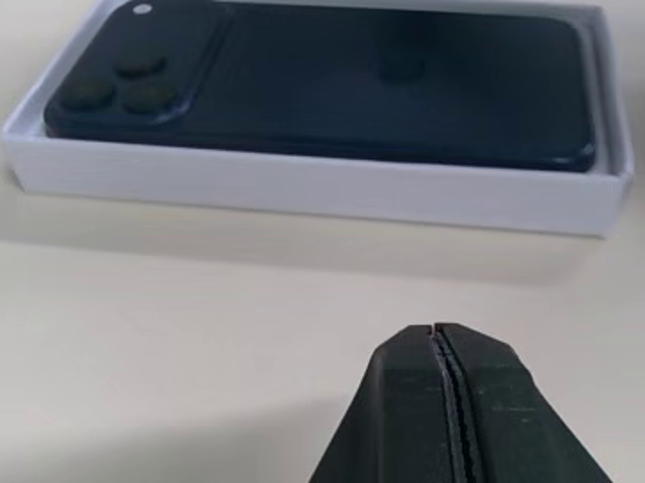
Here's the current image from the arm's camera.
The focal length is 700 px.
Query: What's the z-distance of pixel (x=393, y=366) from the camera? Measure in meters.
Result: 0.078 meters
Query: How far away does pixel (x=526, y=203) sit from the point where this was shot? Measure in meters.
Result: 0.178 meters
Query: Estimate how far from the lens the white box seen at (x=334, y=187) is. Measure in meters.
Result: 0.184 meters
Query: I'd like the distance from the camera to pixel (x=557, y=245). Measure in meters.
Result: 0.180 meters
